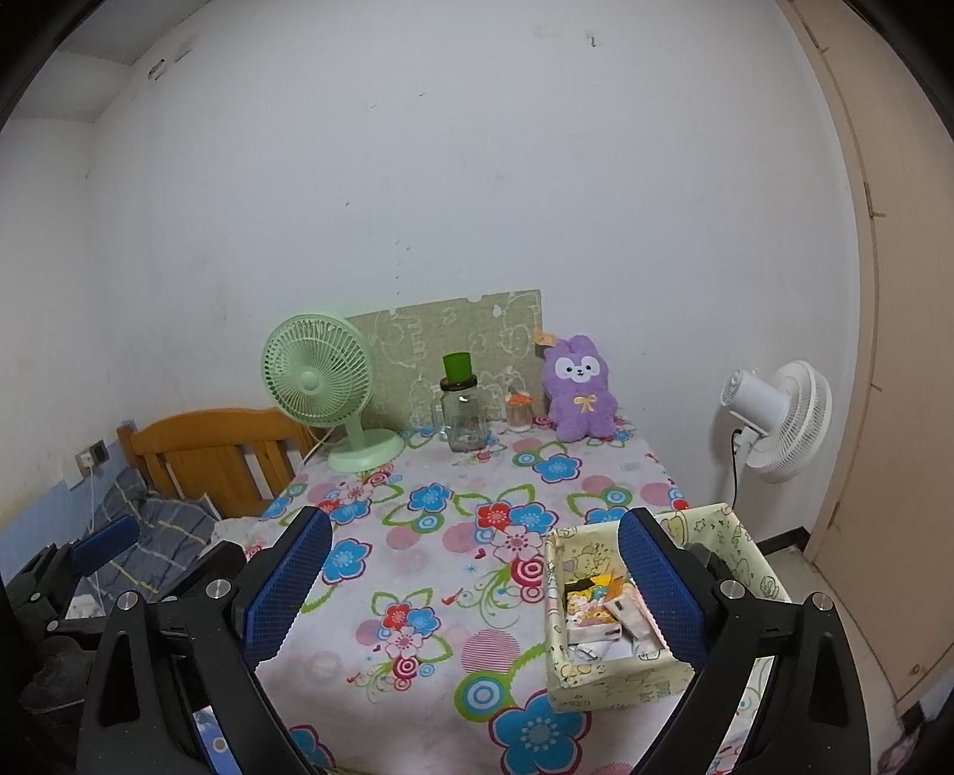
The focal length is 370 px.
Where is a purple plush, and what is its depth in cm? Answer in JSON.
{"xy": [584, 405], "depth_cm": 66.8}
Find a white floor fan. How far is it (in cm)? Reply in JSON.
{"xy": [786, 412], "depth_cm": 57.4}
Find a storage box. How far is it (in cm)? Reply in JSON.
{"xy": [578, 552], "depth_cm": 32.7}
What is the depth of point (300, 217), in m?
0.689
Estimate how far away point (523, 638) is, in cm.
31.4
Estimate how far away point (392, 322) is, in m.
0.775
